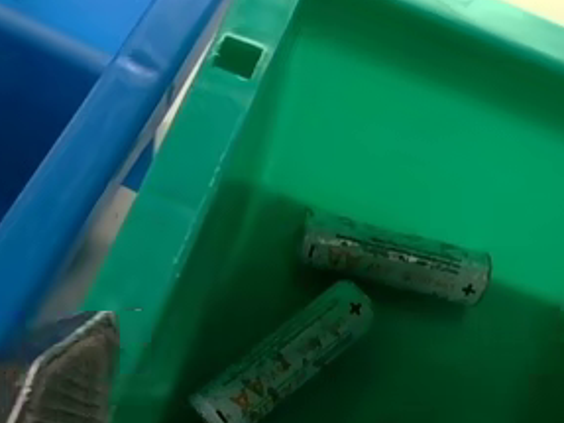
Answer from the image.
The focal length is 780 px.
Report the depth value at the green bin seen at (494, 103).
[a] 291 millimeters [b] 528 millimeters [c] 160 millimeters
[c] 160 millimeters
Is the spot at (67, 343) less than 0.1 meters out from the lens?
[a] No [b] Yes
[b] Yes
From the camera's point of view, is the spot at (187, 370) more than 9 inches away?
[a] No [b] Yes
[a] No
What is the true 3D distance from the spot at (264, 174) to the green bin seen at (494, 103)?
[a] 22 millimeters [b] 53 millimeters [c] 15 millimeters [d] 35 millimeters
[b] 53 millimeters
